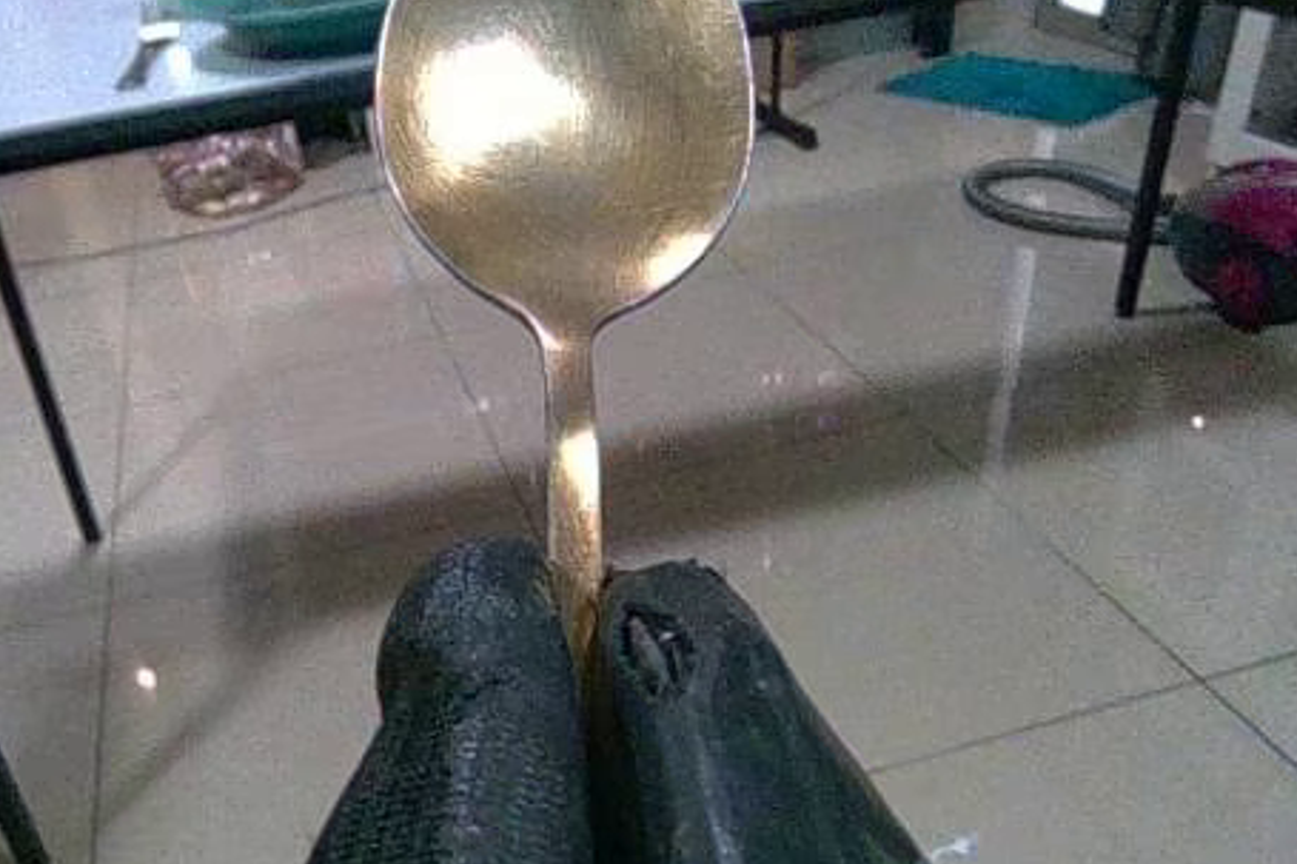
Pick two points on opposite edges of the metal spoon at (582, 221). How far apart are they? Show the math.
Real size ≈ 3.2 cm
Endpoints: (454, 274), (747, 155)
Apparent size = sqrt((747 - 454)^2 + (274 - 155)^2) = 316 px
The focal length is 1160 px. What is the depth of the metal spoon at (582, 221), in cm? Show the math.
Depth = focal length * real size / apparent size = 1160 * 3.2 / 316 = 11.7 cm
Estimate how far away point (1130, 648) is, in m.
1.069
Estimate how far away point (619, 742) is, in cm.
7.4
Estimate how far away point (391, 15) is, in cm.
12.1
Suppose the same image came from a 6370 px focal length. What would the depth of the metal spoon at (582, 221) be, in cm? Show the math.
Depth = focal length * real size / apparent size = 6370 * 3.2 / 316 = 64.5 cm
